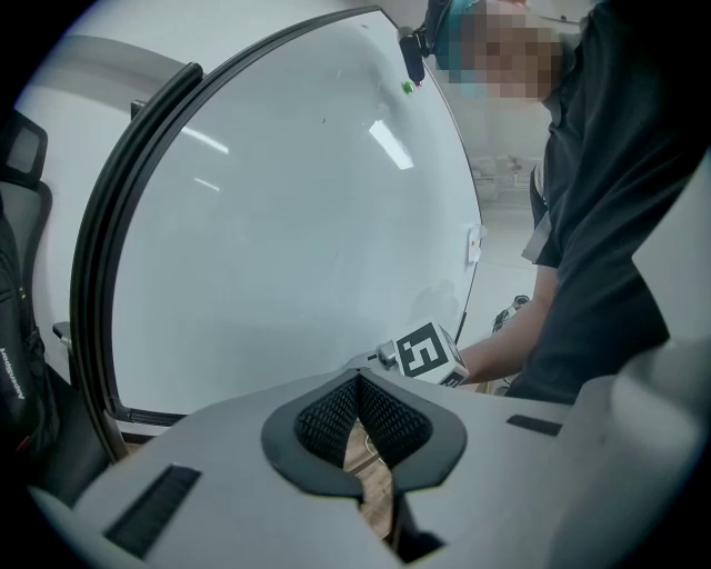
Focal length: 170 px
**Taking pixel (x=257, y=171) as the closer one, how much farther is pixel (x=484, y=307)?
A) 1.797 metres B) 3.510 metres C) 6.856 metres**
A

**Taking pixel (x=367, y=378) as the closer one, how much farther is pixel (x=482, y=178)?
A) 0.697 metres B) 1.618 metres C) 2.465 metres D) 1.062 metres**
B

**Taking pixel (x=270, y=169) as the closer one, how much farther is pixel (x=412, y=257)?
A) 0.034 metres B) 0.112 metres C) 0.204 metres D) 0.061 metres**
C

